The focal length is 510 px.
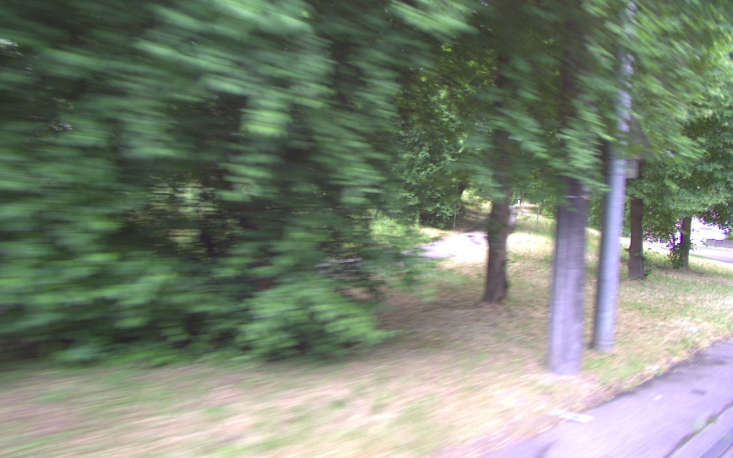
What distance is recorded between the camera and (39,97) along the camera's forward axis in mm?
4096

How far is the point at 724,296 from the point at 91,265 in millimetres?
16092

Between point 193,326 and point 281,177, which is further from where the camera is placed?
point 193,326

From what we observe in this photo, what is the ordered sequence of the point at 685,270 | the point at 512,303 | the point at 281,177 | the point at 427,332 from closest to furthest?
the point at 281,177 < the point at 427,332 < the point at 512,303 < the point at 685,270

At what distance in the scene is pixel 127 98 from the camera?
10.8ft

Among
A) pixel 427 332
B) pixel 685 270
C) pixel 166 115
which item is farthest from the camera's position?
pixel 685 270

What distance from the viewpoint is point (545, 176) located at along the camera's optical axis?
5.26 metres

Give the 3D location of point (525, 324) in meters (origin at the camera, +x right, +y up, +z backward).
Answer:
(2.51, -1.46, -8.17)

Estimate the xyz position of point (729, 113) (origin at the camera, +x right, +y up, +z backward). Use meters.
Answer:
(8.55, 2.59, -12.62)

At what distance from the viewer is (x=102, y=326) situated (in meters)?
4.58

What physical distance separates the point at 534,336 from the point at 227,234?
4415 millimetres

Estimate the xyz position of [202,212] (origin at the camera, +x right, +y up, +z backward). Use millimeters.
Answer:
(-2073, 200, -6398)

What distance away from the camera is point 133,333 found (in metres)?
4.88

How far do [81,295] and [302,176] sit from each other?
2.03 meters

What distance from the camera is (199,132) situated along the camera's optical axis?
15.5 ft

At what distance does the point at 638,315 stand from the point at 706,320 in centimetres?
125

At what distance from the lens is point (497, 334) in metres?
7.29

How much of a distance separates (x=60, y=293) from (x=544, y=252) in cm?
2103

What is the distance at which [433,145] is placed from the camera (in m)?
5.97

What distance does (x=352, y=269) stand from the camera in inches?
215

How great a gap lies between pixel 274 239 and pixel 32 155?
217 centimetres

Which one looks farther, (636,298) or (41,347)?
(636,298)

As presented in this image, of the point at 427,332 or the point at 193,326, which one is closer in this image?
the point at 193,326
